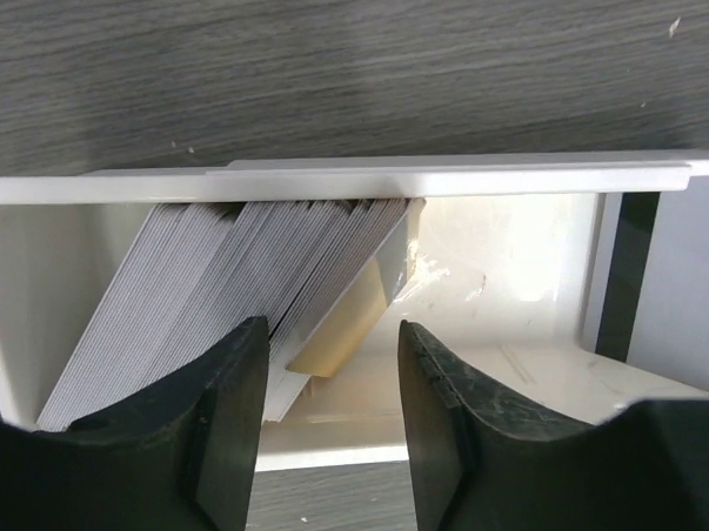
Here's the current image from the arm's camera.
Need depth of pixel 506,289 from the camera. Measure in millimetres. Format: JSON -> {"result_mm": 217}
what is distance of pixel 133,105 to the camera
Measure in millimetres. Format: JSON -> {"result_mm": 178}
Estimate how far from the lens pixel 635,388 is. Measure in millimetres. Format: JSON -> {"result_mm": 194}
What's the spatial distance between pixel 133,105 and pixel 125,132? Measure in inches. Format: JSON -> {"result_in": 0.4}
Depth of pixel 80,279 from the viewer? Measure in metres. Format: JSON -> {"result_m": 0.182}
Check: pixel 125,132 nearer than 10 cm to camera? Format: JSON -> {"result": false}
